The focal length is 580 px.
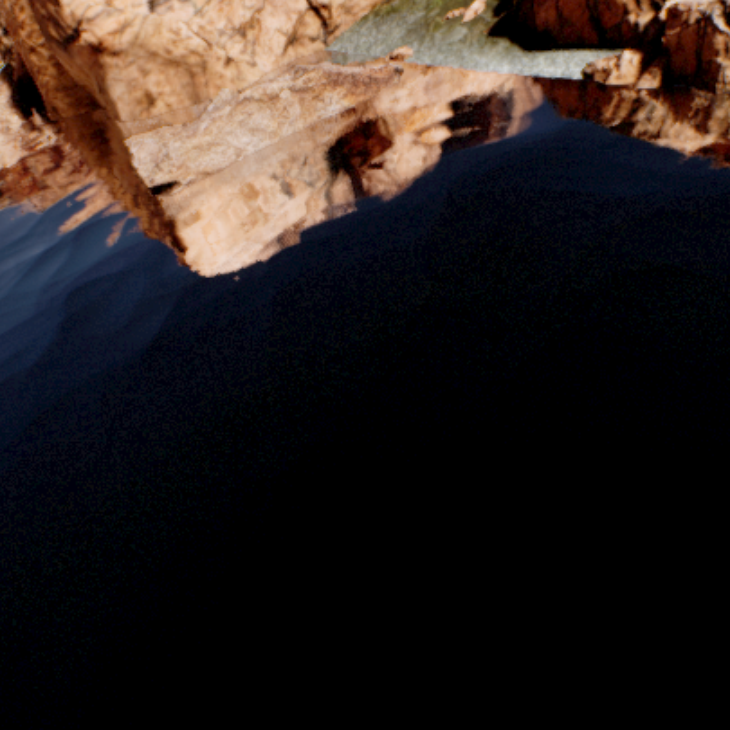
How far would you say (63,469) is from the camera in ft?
41.3

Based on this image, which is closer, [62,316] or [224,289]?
[224,289]

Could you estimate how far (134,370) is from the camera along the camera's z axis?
14499 mm

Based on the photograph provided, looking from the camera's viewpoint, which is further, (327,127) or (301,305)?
(327,127)

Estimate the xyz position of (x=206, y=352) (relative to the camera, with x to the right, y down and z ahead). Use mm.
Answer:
(-3909, -383, 14195)

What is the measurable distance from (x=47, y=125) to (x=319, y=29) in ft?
72.7

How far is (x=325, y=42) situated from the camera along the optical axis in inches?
1349

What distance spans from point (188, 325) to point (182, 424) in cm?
369

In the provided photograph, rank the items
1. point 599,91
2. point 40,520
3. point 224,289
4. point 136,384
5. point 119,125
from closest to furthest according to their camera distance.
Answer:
1. point 40,520
2. point 136,384
3. point 224,289
4. point 599,91
5. point 119,125

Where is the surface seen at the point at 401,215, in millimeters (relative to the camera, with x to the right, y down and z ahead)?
(1047, -4414, 16378)

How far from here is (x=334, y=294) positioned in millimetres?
14449

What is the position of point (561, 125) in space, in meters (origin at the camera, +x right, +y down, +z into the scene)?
(6.29, -7.72, 17.73)

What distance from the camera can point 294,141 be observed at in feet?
76.9

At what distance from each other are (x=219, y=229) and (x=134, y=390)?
7.38 meters

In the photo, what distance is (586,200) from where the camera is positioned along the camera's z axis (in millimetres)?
14369

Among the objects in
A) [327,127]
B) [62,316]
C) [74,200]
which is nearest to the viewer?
[62,316]

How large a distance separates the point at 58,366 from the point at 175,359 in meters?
3.82

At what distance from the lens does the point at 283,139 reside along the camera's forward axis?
23980 mm

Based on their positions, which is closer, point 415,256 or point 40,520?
point 40,520

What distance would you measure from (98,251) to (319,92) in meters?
11.8

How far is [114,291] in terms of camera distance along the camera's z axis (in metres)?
17.9

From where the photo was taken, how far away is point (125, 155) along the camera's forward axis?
94.5 feet

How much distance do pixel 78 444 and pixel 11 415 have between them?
116 inches
